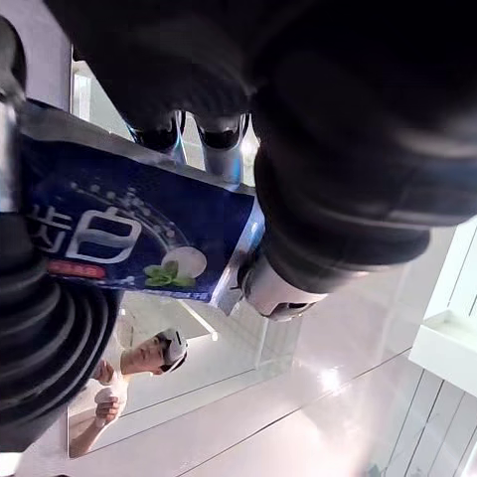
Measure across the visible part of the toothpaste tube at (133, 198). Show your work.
Actual size ≈ 5.0 cm
Endpoints: (103, 286), (150, 150)
Size in the image = √((150 − 103)² + (286 − 150)²) = 144 px
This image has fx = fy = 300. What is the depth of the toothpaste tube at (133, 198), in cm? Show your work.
Distance from the camera = focal length × actual size ÷ size in the image = 300 × 5.0 ÷ 144 = 10.4 cm
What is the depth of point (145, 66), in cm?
6.1
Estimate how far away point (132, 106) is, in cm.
7.5
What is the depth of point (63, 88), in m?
0.383
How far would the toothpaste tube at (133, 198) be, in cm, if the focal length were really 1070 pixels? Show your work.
Distance from the camera = focal length × actual size ÷ size in the image = 1070 × 5.0 ÷ 144 = 37.2 cm
